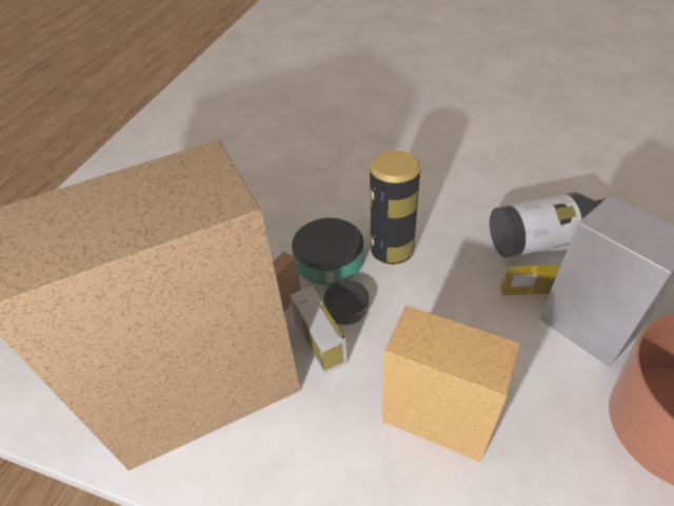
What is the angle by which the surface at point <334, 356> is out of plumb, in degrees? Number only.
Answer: 0
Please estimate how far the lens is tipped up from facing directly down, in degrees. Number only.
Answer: 43
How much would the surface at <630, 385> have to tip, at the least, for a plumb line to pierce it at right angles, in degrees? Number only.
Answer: 87
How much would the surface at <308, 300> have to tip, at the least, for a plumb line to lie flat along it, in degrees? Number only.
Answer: 90
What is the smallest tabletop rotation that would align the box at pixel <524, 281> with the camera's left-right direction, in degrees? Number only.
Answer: 0
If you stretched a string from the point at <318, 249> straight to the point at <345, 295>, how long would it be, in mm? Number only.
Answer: 62
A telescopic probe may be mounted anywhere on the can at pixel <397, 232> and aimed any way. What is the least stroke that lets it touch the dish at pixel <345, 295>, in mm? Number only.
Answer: 51
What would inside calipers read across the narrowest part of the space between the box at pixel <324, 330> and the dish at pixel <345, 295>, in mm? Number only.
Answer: 8
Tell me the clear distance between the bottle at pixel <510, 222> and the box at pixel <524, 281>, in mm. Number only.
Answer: 28
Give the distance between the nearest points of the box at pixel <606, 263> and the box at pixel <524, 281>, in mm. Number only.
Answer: 4
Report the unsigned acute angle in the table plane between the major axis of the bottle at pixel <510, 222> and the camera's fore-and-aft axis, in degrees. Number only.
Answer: 80
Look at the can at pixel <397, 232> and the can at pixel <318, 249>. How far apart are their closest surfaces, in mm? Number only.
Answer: 9
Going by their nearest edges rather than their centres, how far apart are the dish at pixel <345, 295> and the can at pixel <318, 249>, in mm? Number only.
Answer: 10
